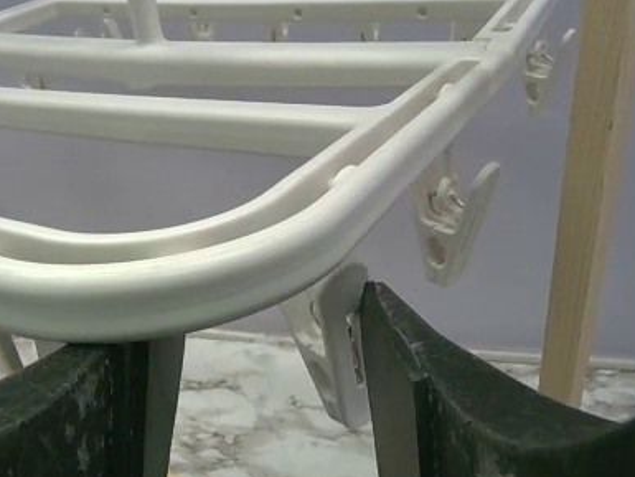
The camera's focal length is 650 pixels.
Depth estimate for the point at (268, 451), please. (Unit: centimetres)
Around 66 cm.
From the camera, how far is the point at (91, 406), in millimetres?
85 mm or so.
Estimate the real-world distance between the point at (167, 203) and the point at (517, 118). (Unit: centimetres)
Somewhere around 39 cm.
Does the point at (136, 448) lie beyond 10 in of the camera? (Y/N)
N
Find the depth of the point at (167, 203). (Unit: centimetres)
Its depth is about 74 cm.
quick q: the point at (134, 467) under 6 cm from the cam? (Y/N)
N
